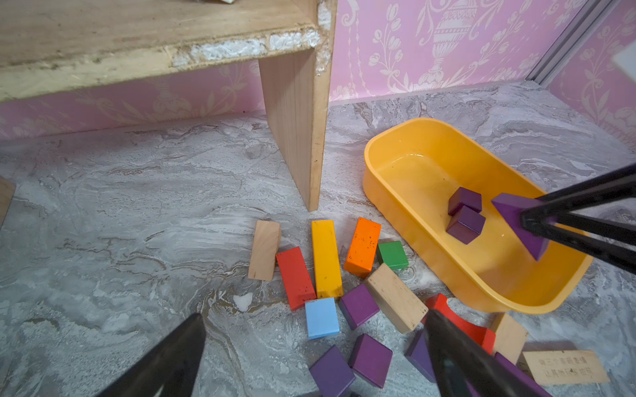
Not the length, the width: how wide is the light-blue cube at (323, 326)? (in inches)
1.2in

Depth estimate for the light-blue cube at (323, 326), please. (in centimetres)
21.4cm

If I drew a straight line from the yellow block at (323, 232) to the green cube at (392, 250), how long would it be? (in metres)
0.087m

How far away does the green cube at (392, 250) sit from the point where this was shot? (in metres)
0.275m

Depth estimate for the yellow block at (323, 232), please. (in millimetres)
283mm

